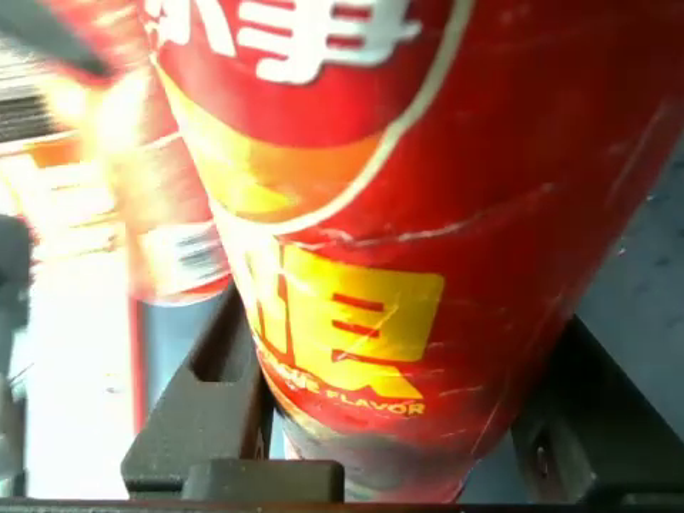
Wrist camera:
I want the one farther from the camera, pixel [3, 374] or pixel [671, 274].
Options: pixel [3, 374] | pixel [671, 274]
pixel [3, 374]
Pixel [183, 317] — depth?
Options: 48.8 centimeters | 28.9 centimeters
28.9 centimeters
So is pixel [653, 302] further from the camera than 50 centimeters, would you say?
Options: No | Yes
No
